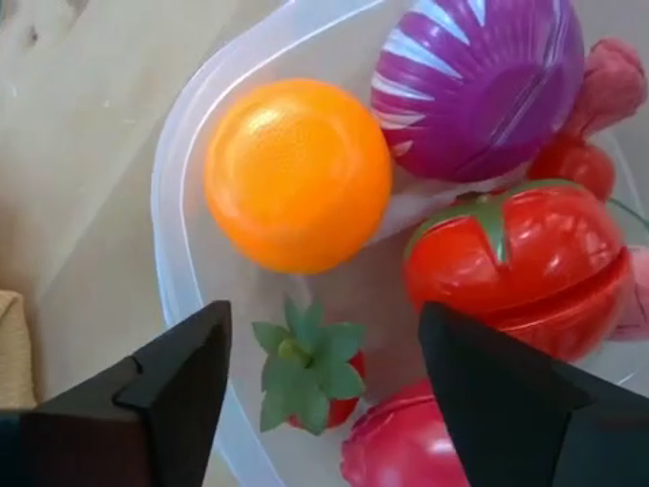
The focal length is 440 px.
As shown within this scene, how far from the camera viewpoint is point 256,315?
0.149 m

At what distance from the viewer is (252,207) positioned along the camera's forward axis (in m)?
0.104

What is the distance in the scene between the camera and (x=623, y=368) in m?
0.158

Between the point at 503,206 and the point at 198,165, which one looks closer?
the point at 503,206

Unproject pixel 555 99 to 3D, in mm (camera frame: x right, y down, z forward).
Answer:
(53, -33, 104)

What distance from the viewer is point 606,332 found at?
108 millimetres

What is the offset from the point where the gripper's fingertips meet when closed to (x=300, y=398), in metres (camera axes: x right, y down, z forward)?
(-0.010, 0.026, 0.020)

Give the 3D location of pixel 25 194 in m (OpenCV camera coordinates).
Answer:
(-0.102, -0.017, 0.142)

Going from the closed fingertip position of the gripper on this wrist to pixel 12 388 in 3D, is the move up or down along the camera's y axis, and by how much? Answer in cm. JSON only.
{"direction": "down", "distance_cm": 2.7}

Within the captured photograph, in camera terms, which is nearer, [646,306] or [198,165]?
[646,306]

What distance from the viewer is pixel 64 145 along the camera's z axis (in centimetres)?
14.2

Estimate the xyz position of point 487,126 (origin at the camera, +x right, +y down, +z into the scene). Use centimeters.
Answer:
(3.8, -2.7, 10.4)

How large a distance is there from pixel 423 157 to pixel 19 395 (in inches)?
5.74

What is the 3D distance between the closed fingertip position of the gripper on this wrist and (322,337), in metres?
0.027

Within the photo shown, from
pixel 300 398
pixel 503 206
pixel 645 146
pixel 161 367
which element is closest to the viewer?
pixel 161 367

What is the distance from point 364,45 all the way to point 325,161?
65mm

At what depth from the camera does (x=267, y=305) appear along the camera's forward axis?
0.489 feet

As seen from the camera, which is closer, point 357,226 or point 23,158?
point 357,226

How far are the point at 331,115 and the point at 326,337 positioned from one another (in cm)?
6.7

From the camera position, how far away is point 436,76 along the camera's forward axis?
101 millimetres

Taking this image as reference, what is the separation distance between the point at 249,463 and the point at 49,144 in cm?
13.0

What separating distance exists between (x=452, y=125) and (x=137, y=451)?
0.298ft

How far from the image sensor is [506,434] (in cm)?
7.4

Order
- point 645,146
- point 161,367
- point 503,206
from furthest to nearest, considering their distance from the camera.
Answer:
1. point 645,146
2. point 503,206
3. point 161,367

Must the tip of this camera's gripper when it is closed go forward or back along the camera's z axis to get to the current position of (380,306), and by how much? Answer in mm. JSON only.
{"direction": "forward", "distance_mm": 42}

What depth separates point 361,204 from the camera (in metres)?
0.106

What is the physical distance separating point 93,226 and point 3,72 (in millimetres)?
59
